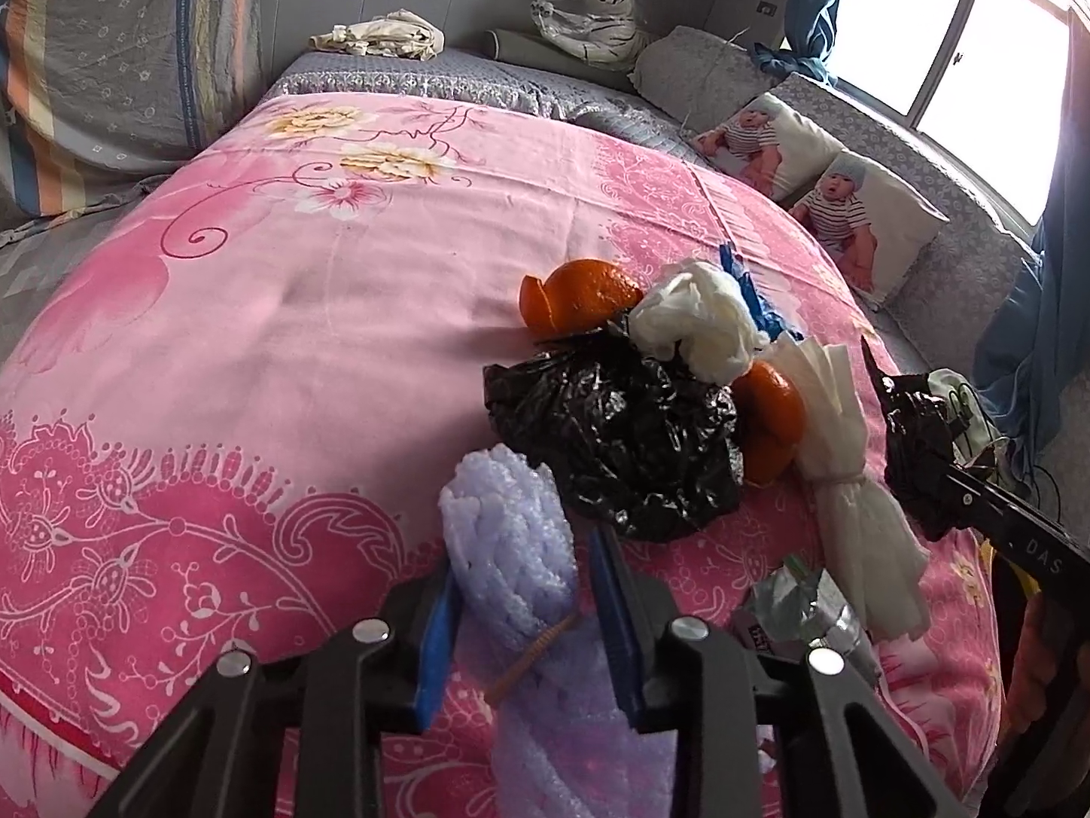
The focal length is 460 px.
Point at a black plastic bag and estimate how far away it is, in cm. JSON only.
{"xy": [633, 438], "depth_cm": 15.1}
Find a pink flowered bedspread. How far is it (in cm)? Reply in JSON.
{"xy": [211, 452], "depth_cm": 14.9}
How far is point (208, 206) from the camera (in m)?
0.242
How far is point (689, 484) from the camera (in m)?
0.156
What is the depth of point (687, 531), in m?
0.155
